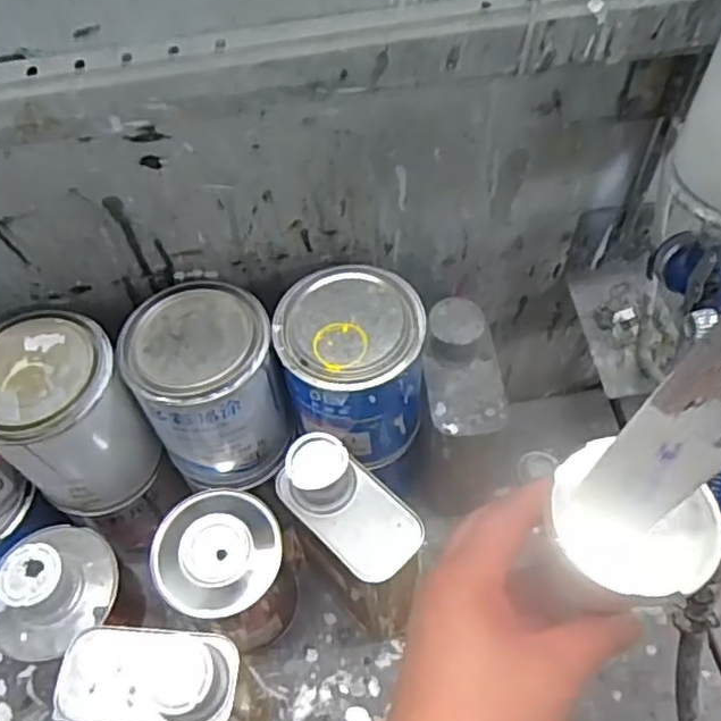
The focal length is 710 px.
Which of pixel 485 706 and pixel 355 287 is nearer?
pixel 485 706

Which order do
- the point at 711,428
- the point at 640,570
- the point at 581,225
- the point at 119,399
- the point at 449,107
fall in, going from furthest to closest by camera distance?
the point at 581,225 → the point at 119,399 → the point at 449,107 → the point at 640,570 → the point at 711,428

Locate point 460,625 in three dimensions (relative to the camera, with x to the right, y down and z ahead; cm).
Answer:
(4.1, 10.9, 29.3)

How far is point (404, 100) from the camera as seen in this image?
0.436 metres

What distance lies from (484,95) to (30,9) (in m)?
0.258

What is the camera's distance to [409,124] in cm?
45.3

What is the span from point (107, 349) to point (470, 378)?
283 millimetres

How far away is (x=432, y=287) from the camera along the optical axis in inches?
23.22

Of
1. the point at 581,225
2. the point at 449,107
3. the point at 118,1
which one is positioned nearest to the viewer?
the point at 118,1

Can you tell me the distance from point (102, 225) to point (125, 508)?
243 millimetres

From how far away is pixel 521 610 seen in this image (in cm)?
30.0

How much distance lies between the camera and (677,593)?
0.268m

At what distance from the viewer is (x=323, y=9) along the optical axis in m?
0.381

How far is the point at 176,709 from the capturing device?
1.381 ft

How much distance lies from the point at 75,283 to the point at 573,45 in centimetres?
37.4

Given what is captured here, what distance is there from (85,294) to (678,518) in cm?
43.6

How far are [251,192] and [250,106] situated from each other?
0.099m

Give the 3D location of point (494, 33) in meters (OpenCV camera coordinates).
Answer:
(0.071, -0.174, 0.379)

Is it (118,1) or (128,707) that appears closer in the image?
(118,1)

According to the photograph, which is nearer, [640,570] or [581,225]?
[640,570]

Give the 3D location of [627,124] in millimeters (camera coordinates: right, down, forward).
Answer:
(183, -162, 488)

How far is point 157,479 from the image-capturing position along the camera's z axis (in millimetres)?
610

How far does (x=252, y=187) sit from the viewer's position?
1.566 feet
